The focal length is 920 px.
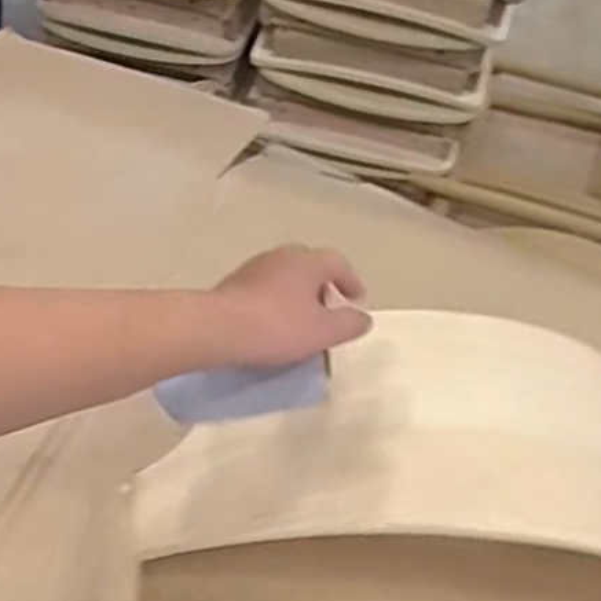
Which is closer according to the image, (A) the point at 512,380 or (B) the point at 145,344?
(B) the point at 145,344

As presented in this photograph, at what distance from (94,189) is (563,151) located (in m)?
1.204

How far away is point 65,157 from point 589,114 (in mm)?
1330

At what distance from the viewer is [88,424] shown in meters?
0.759

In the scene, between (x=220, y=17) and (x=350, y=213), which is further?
(x=220, y=17)

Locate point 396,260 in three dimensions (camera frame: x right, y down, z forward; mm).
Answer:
(98, -43, 983)

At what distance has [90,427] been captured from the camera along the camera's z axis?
2.487ft

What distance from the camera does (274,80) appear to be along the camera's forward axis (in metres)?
1.762

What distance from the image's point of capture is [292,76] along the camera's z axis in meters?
1.739

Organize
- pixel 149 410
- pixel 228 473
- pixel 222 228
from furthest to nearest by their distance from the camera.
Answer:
pixel 222 228 → pixel 149 410 → pixel 228 473

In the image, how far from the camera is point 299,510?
0.630 m

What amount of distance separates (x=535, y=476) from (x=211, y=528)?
0.708 feet

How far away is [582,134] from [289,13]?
28.13 inches

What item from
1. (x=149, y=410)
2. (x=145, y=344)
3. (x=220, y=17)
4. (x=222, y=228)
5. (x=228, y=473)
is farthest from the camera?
(x=220, y=17)

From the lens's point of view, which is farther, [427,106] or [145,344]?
[427,106]

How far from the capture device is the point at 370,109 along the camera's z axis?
1.747 metres

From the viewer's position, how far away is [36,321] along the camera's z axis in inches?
16.94

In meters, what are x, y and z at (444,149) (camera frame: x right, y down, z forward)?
(0.271, -0.290, 1.795)

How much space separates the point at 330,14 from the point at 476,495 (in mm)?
1159

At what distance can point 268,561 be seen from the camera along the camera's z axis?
0.716 metres

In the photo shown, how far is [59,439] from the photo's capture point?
0.754 m

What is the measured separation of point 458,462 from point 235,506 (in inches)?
5.92

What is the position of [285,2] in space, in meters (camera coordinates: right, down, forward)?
(-0.025, -0.533, 1.623)
